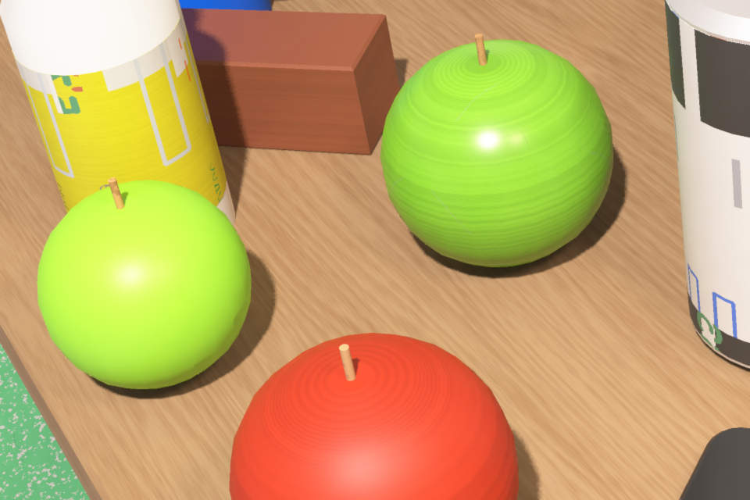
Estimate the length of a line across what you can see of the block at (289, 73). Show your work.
True span ~ 5.1 cm
Edges: (287, 149), (291, 12)
Apparent span = sqrt((291 - 287)**2 + (149 - 12)**2) = 137 px
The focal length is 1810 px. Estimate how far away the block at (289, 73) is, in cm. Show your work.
Distance from the camera = focal length * true span / apparent span = 1810 * 5.1 / 137 = 67.4 cm
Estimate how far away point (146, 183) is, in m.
0.561
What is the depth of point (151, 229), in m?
0.541
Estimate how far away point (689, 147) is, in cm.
50.0
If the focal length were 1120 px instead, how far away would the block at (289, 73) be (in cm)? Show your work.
Distance from the camera = focal length * true span / apparent span = 1120 * 5.1 / 137 = 41.7 cm
